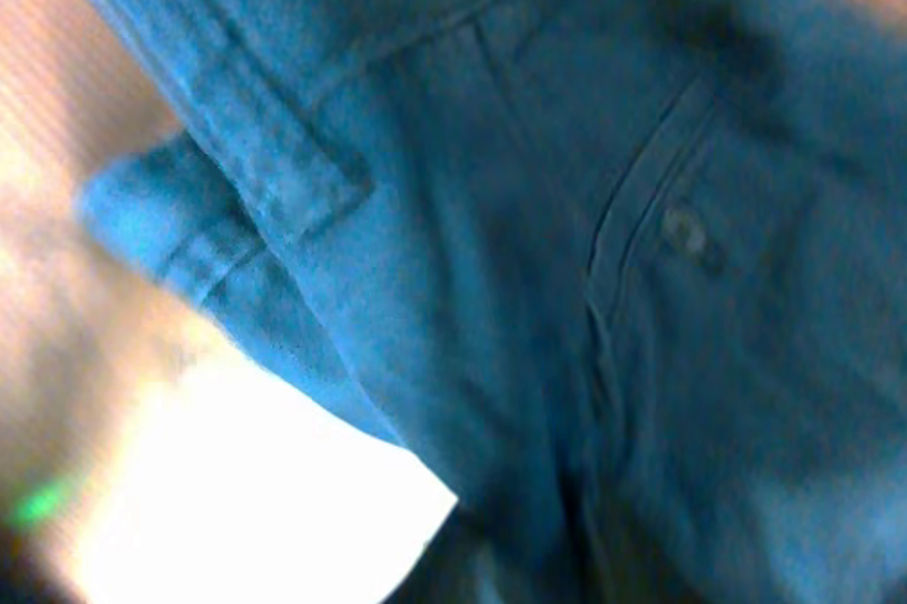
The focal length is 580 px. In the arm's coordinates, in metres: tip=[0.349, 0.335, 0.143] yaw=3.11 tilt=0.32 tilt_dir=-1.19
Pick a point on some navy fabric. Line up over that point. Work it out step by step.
Navy fabric: at (639, 232)
Spot straight below the gripper: (584, 339)
Error right in the picture ≈ 0.021 m
Error up in the picture ≈ 0.043 m
Picture right, in the arm's axes = (cos(yaw), sin(yaw)) = (cos(3.11), sin(3.11)) = (-1.000, 0.032)
Picture up, in the arm's axes = (-sin(yaw), cos(yaw)) = (-0.032, -1.000)
Move = error right * picture right + error up * picture up = 0.021 * (-1.000, 0.032) + 0.043 * (-0.032, -1.000) = (-0.022, -0.042) m
Target = tip + move = (0.349, 0.335) + (-0.022, -0.042) = (0.327, 0.293) m
Distance to move = sqrt((-0.022)^2 + (-0.042)^2) = 0.047 m
Already lined up (within 0.02 m)? 0.047 >= 0.02, so no
